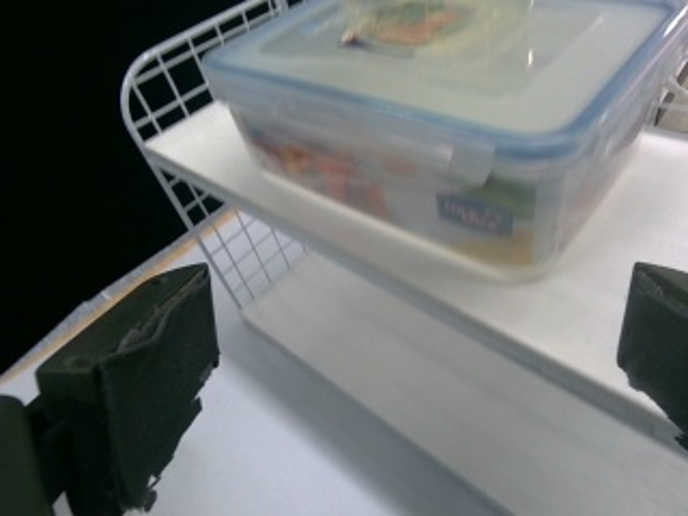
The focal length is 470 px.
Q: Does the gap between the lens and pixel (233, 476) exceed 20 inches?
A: No
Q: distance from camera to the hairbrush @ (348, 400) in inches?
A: This photo doesn't show any hairbrush.
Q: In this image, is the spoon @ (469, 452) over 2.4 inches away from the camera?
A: I don't see any spoon in this image.
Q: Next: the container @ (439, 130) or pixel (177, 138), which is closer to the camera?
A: The container @ (439, 130)
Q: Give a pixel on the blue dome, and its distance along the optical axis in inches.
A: I can't tell, because I don't see any blue dome.
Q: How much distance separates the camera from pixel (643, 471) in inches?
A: About 11.1 inches
